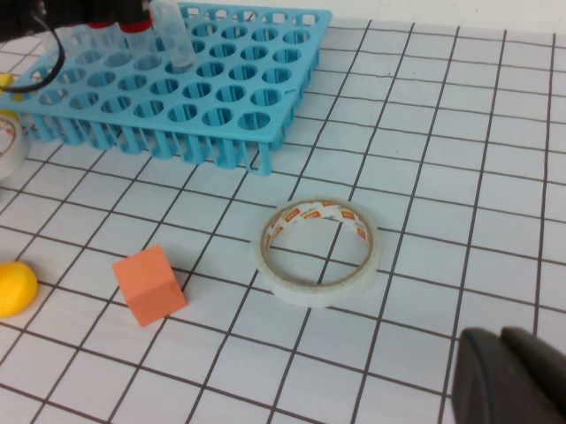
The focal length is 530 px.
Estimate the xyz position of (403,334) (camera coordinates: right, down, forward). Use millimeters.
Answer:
(86, 79, 362)

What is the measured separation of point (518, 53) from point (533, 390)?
1.820 ft

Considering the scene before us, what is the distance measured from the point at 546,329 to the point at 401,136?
8.32 inches

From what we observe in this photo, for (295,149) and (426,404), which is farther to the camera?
(295,149)

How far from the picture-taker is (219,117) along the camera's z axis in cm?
47.7

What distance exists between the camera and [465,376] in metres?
0.107

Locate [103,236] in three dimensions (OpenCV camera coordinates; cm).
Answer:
(-14.3, 1.5, 44.3)

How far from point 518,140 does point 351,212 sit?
17.7cm

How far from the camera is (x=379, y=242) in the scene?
0.396m

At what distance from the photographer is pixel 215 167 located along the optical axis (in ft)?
1.594

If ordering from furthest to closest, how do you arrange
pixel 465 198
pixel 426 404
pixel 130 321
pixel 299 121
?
1. pixel 299 121
2. pixel 465 198
3. pixel 130 321
4. pixel 426 404

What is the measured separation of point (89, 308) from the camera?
398mm

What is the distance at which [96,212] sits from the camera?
0.461 metres

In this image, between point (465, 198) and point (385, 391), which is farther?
point (465, 198)

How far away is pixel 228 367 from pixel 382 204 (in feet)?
0.601

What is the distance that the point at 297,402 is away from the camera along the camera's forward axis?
1.108ft

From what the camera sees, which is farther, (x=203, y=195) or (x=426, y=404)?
(x=203, y=195)

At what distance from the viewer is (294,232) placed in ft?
1.402

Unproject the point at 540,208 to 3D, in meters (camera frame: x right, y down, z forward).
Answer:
(0.209, -0.008, 0.425)

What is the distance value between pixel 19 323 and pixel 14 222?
0.107 metres

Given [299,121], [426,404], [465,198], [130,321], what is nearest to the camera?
[426,404]

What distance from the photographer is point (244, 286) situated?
398 millimetres

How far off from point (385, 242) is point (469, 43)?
0.290 meters
